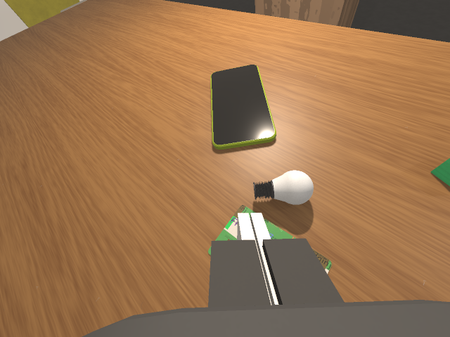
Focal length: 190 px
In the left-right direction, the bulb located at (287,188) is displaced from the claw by 4 cm to the right.
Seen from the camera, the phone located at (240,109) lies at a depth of 25 cm.
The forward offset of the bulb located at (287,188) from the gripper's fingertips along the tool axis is 7 cm.
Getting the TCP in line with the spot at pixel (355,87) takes 16 cm to the right and 7 cm up.
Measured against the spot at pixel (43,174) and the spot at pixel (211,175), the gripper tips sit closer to the spot at pixel (211,175).
